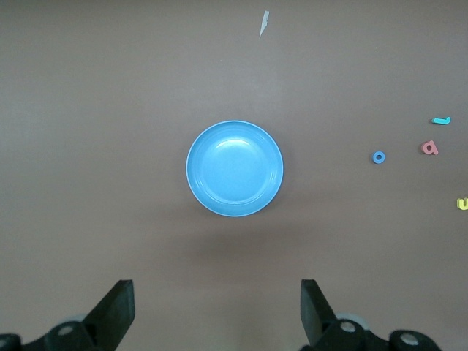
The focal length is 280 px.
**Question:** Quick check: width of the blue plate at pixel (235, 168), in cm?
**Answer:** About 19.8 cm.

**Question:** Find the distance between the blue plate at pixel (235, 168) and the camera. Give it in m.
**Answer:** It's 0.591 m away.

